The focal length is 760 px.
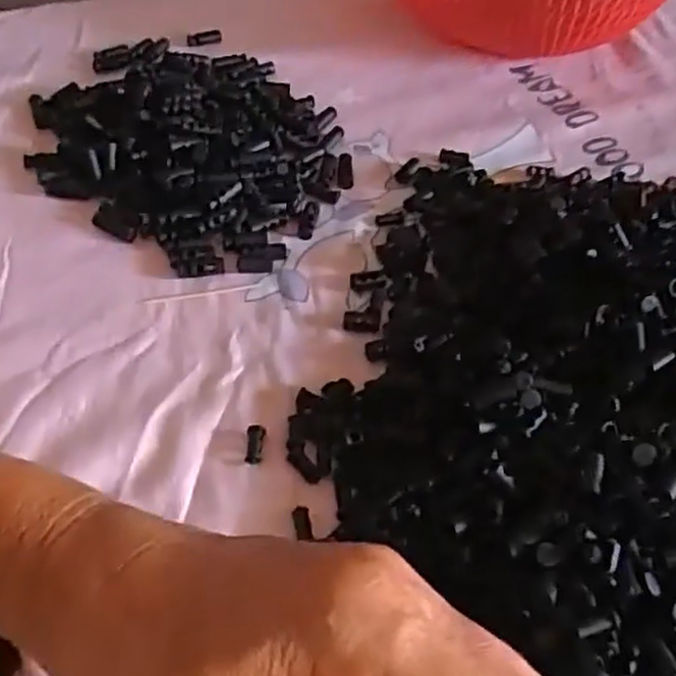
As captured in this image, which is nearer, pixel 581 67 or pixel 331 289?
pixel 331 289

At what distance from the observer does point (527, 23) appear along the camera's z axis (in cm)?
51.0

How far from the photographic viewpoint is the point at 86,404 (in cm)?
33.8

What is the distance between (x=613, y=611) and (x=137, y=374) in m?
0.216

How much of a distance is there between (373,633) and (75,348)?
23.6 cm

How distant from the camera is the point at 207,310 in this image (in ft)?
1.247

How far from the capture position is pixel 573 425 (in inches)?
12.68

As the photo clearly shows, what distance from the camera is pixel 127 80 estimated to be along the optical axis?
47.0 cm

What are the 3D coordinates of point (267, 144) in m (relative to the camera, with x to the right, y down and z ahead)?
(-0.042, -0.116, 0.444)

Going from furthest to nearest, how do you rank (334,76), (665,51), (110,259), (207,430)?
(665,51) → (334,76) → (110,259) → (207,430)

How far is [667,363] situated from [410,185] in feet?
0.595

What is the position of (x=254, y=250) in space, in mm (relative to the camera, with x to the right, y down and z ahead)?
(-46, -47, 406)

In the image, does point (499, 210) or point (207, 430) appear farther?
point (499, 210)

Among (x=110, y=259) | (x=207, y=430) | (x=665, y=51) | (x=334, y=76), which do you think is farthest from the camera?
(x=665, y=51)

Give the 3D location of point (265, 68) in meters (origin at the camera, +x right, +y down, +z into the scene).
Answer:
(-0.050, -0.184, 0.505)

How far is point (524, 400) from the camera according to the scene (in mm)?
326

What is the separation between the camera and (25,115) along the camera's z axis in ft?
1.505

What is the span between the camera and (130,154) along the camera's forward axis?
42.3 cm

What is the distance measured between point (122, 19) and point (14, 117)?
130mm

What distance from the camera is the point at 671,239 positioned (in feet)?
1.336

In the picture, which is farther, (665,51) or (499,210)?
(665,51)

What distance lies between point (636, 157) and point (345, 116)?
19.2 cm

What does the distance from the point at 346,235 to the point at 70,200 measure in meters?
0.158
